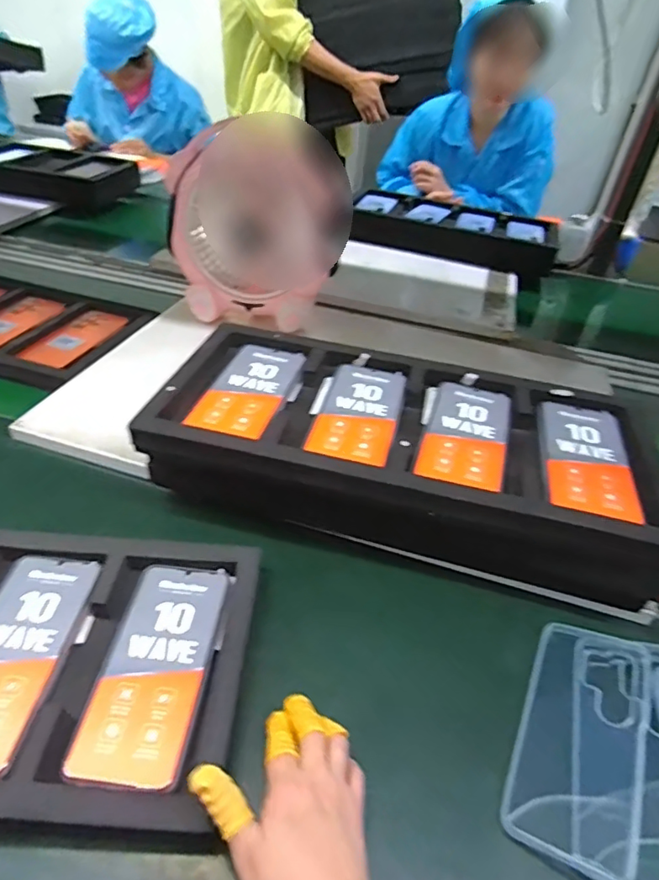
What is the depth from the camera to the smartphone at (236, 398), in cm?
55.7
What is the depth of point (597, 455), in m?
0.507
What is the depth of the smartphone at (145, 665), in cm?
41.4
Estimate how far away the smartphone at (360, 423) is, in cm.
54.2
